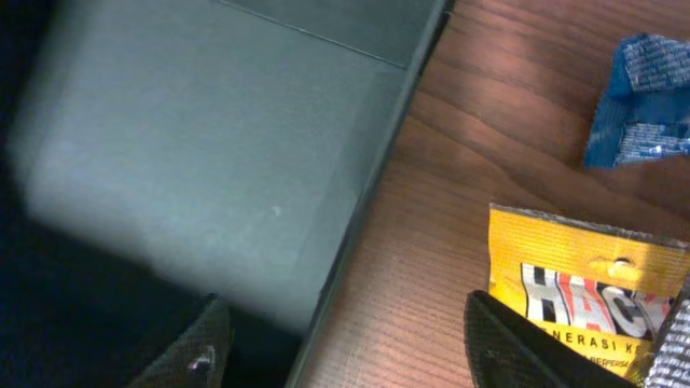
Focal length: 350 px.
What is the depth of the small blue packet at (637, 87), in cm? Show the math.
Physical size ≈ 5.2 cm
Endpoints: (637, 36), (637, 161)
Size in pixels = 161 - 36 = 125 px
Depth = focal length * physical size / size in pixels = 350 * 5.2 / 125 = 14.6 cm
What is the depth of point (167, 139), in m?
0.184
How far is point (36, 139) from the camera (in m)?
0.188
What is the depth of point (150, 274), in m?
0.183
